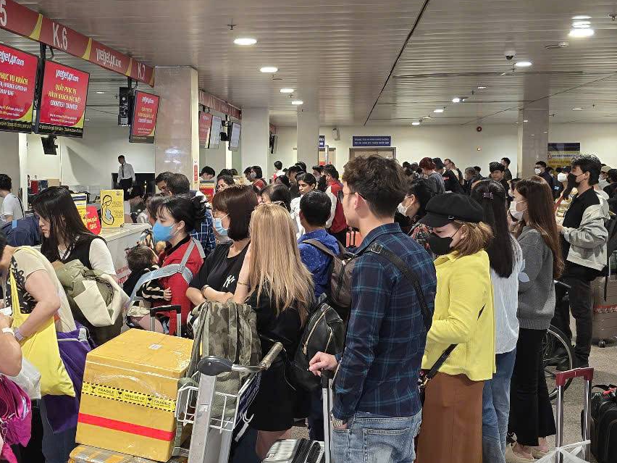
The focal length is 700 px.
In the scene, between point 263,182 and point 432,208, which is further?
point 263,182

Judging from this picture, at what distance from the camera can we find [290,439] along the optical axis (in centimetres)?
286

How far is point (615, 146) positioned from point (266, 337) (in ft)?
100

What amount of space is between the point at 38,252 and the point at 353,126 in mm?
27396

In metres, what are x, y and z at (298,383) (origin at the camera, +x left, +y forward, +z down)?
(0.04, 3.00, 0.65)

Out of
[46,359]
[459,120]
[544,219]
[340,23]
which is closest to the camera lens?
[46,359]

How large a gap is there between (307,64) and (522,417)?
25.9 feet

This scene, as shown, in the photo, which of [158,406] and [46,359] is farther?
[46,359]

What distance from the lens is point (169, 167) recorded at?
11.0 m

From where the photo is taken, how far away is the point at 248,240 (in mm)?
3785

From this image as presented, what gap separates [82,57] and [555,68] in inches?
314

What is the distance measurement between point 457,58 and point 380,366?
907 centimetres

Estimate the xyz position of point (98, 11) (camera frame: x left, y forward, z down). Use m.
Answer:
(2.12, 7.01, -2.22)

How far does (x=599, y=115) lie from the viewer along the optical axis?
25717 mm

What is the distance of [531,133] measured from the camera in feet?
67.1

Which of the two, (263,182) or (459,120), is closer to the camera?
(263,182)

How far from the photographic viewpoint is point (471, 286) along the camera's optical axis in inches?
114

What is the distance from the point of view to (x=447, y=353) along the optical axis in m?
2.96

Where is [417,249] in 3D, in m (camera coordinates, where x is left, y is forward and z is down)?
(-0.37, 2.42, 0.06)

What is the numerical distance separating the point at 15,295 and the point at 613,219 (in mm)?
5859

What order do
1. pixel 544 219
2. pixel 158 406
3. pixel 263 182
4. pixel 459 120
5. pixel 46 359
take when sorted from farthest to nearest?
1. pixel 459 120
2. pixel 263 182
3. pixel 544 219
4. pixel 46 359
5. pixel 158 406

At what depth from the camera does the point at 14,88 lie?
20.9ft

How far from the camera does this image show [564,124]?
30.1 meters
